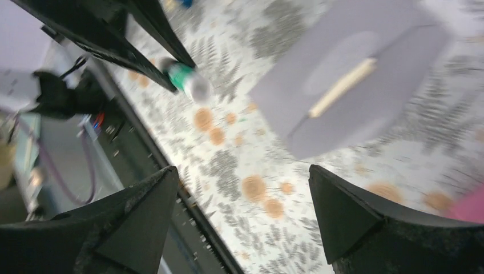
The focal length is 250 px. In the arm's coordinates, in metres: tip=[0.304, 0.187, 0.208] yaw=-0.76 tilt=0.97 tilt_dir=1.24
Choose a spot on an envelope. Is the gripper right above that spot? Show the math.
Envelope: pixel (380, 37)
Going straight down, the gripper lands at: (325, 150)
Error right in the image ≈ 0.064 m
Error up in the image ≈ 0.135 m
Image right, in the arm's axes = (cos(yaw), sin(yaw)) = (cos(-0.76), sin(-0.76)) = (0.725, -0.689)
Image up, in the arm's axes = (-sin(yaw), cos(yaw)) = (0.689, 0.725)
Move = error right × image right + error up × image up = 0.064 × (0.725, -0.689) + 0.135 × (0.689, 0.725) = (0.139, 0.054) m
Goal = tip + move = (0.304, 0.187) + (0.139, 0.054) = (0.443, 0.241) m
Length of the move = √(0.139² + 0.054²) = 0.149 m
Lined up (within 0.02 m)? 0.149 ≥ 0.02, so no
